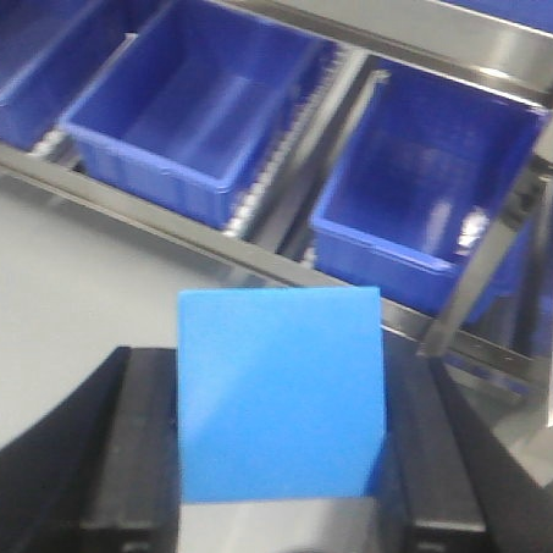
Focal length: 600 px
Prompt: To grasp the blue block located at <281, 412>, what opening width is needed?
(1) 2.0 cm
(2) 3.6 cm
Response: (2) 3.6 cm

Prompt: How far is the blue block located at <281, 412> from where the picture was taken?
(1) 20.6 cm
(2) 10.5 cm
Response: (2) 10.5 cm

